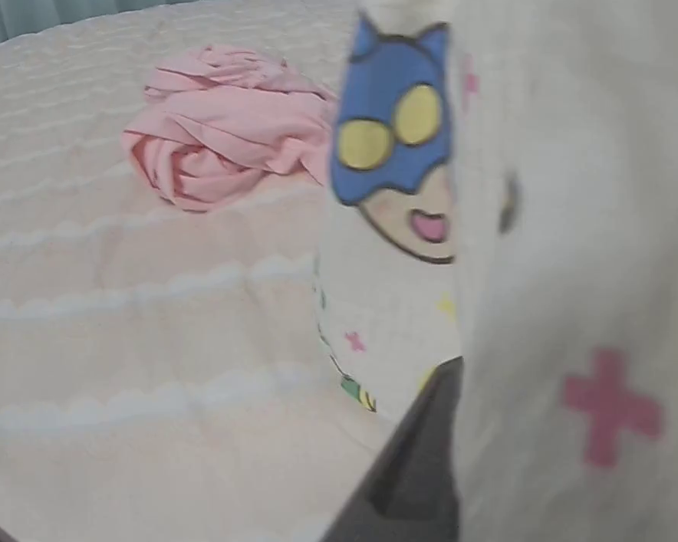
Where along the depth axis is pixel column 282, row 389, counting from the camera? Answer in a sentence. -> The distance between the lens and pixel column 282, row 389 is 8.3 inches.
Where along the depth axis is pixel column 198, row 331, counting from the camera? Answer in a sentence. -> The distance between the lens and pixel column 198, row 331 is 9.5 inches.
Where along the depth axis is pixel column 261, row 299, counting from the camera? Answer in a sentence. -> The distance between the lens and pixel column 261, row 299 is 9.9 inches.
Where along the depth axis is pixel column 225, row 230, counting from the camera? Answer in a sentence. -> The distance between the lens and pixel column 225, row 230 is 11.8 inches.
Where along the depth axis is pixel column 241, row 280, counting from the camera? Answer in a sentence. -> The distance between the lens and pixel column 241, row 280 is 10.4 inches.
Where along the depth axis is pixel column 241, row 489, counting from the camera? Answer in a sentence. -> The distance between the lens and pixel column 241, row 489 is 7.2 inches.
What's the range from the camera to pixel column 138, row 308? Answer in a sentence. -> The range from the camera to pixel column 138, row 308 is 10.2 inches.
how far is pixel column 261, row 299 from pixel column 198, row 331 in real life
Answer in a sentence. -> In the real scene, pixel column 198, row 331 and pixel column 261, row 299 are separated by 1.6 inches, point to point.
